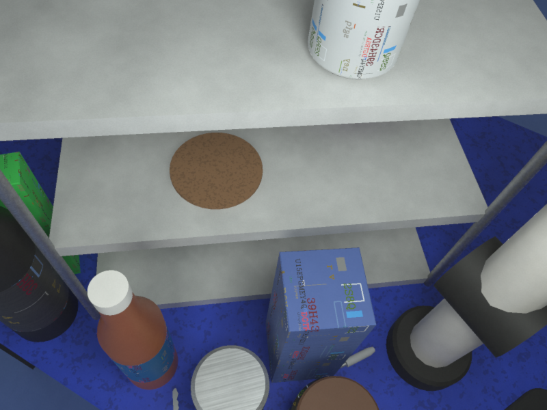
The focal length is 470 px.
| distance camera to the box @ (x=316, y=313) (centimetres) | 38.5 |
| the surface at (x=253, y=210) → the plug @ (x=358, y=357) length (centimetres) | 23.8 |
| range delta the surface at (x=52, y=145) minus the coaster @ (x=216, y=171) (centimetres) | 22.9 |
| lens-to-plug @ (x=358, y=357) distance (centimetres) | 56.0 |
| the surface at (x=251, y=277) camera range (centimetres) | 59.7 |
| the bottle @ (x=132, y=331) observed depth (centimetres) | 39.6 |
